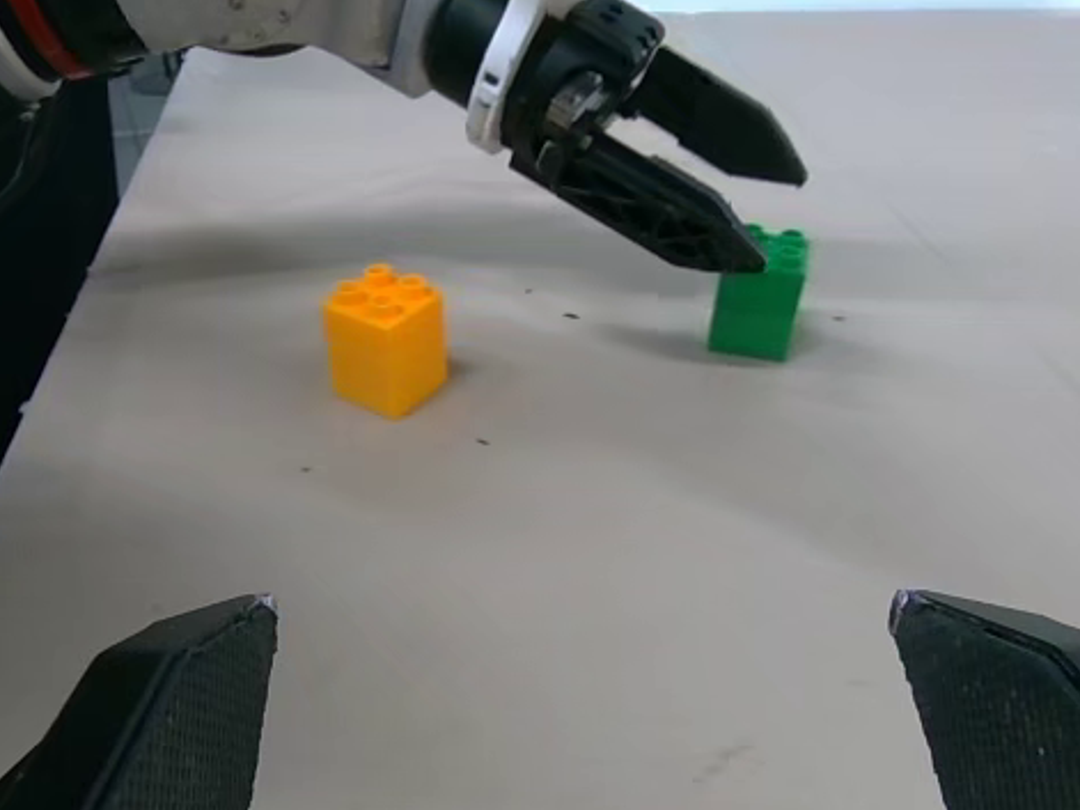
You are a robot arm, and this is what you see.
Is the horizontal gap from the green cube at 760,299 to the right edge bigger than half the image width?
No
Which way, right or left, should the robot turn its wrist to bring the green cube at 760,299 to the middle of the picture?
Right
